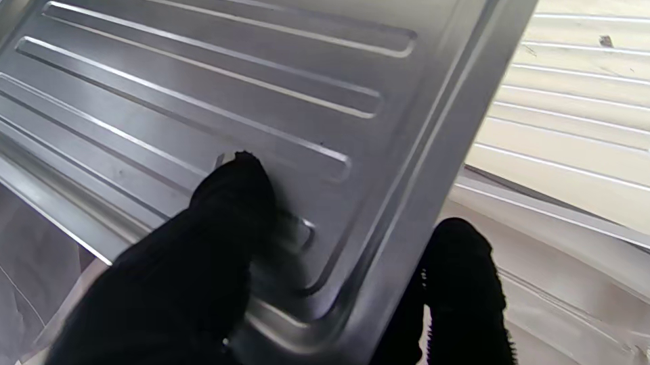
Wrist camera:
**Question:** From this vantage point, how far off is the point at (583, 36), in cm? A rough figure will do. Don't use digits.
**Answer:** thirty-one centimetres

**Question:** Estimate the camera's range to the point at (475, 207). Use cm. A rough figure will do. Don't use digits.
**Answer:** fifty-five centimetres

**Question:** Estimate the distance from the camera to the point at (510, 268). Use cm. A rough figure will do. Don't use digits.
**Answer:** fifty-one centimetres

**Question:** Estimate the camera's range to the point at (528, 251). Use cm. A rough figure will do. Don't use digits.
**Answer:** fifty-two centimetres

